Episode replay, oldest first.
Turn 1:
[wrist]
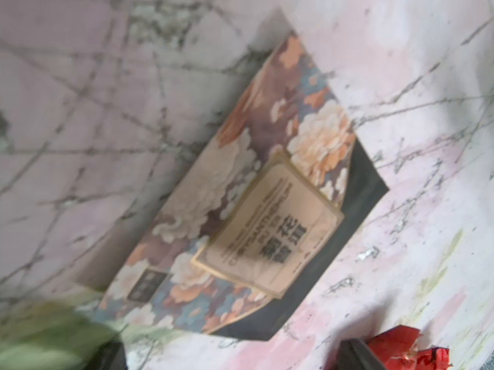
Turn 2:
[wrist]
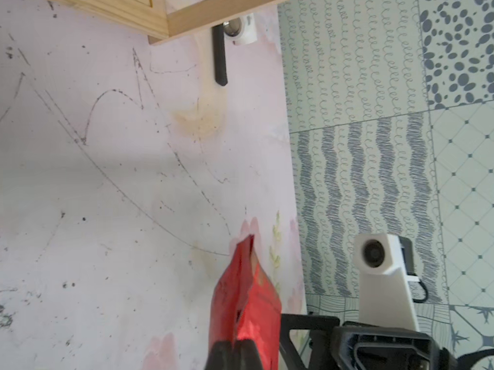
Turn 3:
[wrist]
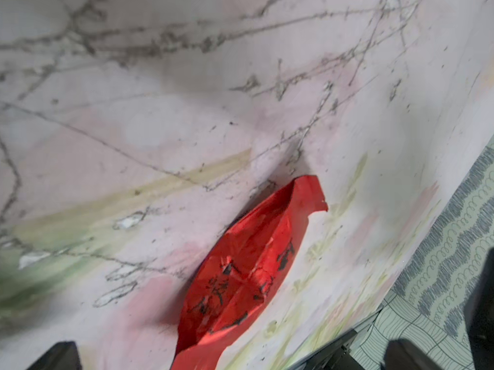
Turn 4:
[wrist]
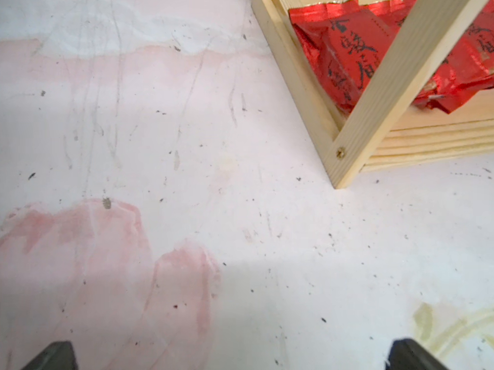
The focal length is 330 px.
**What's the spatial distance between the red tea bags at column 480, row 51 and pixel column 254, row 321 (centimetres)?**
20.8 centimeters

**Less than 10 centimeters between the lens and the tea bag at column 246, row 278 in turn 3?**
No

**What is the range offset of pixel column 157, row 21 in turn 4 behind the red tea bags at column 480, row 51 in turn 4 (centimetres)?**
3.9 centimeters

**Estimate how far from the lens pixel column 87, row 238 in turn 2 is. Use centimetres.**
22.9 centimeters

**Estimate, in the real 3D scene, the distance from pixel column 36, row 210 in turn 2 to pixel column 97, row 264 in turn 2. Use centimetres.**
5.9 centimeters

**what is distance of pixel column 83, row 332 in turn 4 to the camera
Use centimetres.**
13.5 centimeters

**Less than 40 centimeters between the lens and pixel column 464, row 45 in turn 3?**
Yes

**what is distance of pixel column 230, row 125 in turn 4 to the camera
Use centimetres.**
20.9 centimeters

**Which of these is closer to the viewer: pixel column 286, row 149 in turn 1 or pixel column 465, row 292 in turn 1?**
Pixel column 286, row 149 in turn 1

